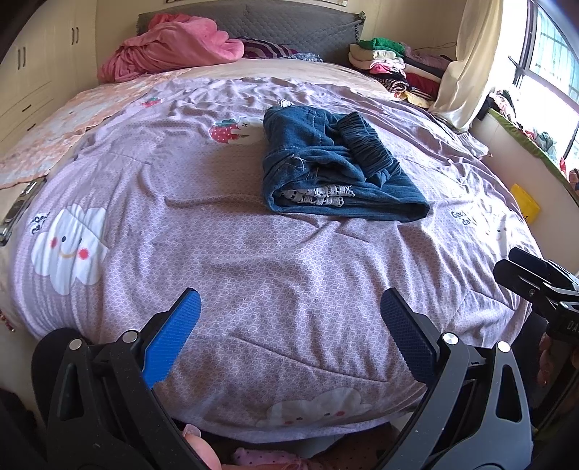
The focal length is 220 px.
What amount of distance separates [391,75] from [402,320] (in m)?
1.84

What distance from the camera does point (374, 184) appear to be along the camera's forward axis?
215mm

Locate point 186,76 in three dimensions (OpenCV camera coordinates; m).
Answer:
(-0.433, -0.651, 0.705)

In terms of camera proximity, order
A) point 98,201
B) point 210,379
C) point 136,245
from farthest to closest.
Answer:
point 98,201 → point 136,245 → point 210,379

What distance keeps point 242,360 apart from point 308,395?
0.191 ft

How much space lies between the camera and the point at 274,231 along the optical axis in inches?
7.56

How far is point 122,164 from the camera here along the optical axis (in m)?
0.23

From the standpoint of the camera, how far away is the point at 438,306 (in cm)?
16.9

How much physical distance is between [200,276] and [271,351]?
7.8cm

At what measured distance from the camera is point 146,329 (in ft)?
0.22

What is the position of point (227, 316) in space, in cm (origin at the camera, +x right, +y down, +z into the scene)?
(-4.4, 6.2, 14.9)

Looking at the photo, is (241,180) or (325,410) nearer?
(325,410)

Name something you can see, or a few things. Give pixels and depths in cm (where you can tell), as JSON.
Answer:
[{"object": "pink blanket", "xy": [173, 47]}, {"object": "purple bedcover", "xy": [253, 274], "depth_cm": 16.8}]

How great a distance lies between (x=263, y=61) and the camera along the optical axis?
110.7 cm

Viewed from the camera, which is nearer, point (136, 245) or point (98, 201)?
point (136, 245)

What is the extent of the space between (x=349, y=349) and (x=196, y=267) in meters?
0.14

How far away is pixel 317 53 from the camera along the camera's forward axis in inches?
60.33

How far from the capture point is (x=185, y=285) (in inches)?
6.14
